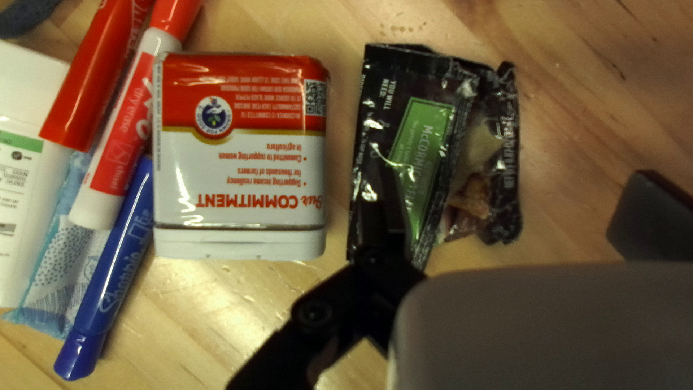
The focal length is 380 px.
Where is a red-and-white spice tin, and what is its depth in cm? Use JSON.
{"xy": [242, 155], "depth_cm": 15.0}
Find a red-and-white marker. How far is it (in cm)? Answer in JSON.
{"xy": [119, 137], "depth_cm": 16.8}
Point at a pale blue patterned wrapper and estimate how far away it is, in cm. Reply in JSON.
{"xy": [54, 267], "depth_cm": 17.7}
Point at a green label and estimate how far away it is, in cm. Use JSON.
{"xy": [422, 155], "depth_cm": 17.4}
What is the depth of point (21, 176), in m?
0.166
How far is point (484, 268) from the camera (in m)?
0.199
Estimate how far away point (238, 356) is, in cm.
20.3
